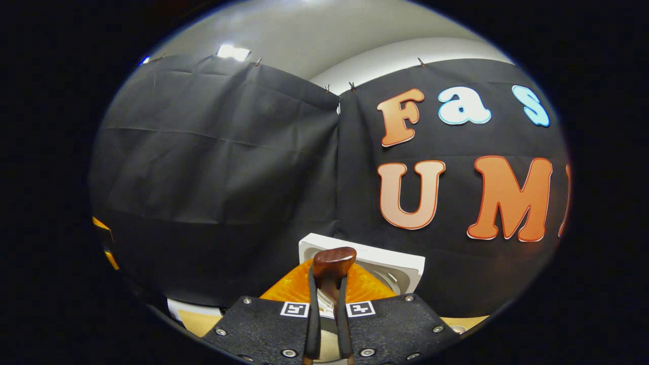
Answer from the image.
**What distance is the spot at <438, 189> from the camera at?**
approximately 48.5 cm

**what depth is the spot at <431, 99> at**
approximately 50.3 cm

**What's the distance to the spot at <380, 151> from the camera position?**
approximately 73.3 cm

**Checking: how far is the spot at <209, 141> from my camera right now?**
approximately 56.8 cm

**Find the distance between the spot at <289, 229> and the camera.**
approximately 85.2 cm

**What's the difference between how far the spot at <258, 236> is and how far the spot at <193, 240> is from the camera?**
approximately 21.9 cm

